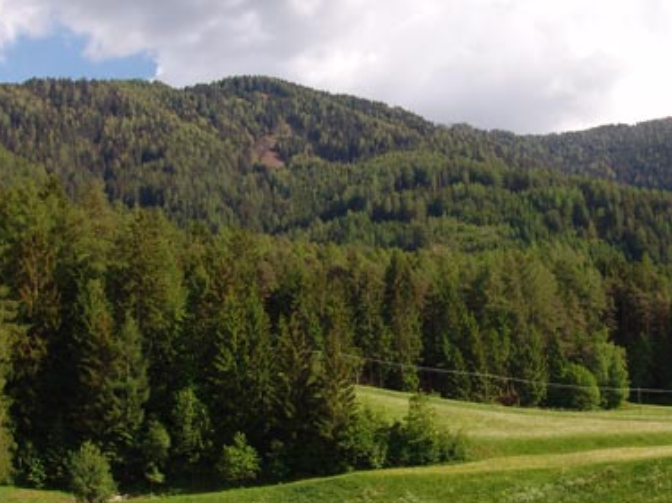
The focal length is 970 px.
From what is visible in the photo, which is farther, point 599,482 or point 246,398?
point 246,398

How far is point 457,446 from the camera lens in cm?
7530

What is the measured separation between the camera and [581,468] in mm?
64871

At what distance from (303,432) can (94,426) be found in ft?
53.5

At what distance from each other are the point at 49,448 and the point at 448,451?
3072 centimetres

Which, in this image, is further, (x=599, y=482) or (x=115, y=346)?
(x=115, y=346)

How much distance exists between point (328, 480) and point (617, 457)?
20463 mm

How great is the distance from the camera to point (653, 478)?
6109 centimetres

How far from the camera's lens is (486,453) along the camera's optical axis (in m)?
76.3

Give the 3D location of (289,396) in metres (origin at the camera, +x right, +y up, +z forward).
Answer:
(-3.69, -11.65, 78.25)

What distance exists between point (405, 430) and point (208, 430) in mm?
15926

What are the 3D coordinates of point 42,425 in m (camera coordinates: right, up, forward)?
(-23.48, -13.90, 79.00)

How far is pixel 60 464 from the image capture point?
2916 inches

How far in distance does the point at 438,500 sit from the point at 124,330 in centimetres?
3115

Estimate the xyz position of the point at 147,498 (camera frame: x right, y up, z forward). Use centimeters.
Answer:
(-1337, -1763, 7001)

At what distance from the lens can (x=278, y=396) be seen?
78667 mm

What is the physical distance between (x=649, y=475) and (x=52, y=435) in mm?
45036

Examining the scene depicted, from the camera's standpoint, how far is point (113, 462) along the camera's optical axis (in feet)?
250

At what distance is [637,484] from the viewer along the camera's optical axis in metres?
60.8

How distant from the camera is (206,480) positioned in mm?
76230

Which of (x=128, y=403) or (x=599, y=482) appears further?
(x=128, y=403)
